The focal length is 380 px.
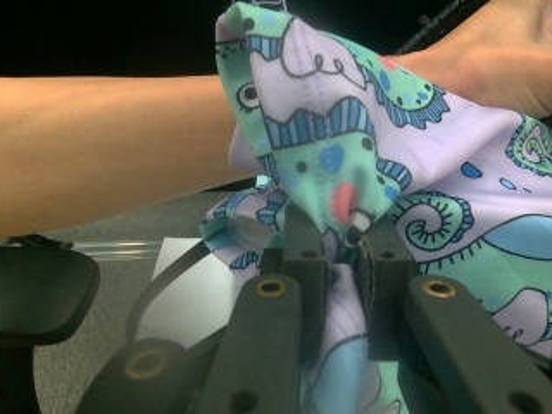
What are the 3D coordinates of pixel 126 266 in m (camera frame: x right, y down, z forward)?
(-0.509, 0.204, 1.308)

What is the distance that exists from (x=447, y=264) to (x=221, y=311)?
26.1 centimetres

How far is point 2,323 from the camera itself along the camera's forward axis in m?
0.286

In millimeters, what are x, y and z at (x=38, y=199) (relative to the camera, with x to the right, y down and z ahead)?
(-132, -4, 216)

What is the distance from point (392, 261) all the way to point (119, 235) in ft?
4.859

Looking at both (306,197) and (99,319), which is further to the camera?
(99,319)

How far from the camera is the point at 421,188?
0.116 m

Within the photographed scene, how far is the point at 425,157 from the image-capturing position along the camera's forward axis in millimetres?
117

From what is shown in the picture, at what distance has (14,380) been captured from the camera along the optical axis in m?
0.375

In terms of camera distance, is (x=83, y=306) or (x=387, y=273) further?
(x=83, y=306)

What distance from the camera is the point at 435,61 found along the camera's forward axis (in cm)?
17.2

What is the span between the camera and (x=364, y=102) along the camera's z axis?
0.336 feet

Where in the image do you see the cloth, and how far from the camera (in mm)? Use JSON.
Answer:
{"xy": [347, 156], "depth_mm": 95}

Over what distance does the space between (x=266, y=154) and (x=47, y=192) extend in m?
0.169

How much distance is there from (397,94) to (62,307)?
298mm

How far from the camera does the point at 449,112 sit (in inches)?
5.42

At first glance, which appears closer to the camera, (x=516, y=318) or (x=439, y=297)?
(x=439, y=297)

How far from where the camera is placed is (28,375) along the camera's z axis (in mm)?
386
